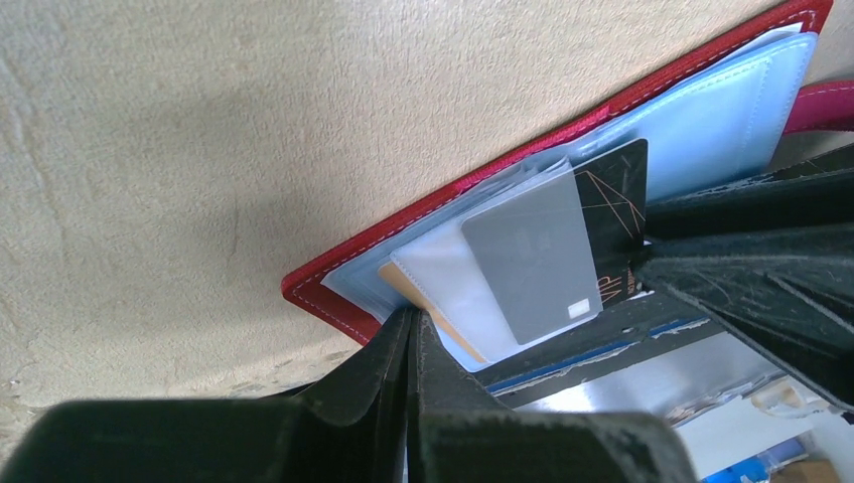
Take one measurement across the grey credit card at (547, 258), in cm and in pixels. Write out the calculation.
Physical span ≈ 3.5 cm
Endpoints: (489, 287), (587, 239)
Span in the image = √((587 - 489)² + (287 - 239)²) = 109 px
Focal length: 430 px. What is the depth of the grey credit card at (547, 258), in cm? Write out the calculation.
Distance = focal length × physical span / span in the image = 430 × 3.5 / 109 = 13.8 cm
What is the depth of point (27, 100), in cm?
6.7
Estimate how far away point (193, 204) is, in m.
0.09
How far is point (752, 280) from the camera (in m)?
0.12
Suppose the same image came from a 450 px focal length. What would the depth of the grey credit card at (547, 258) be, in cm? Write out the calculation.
Distance = focal length × physical span / span in the image = 450 × 3.5 / 109 = 14.4 cm
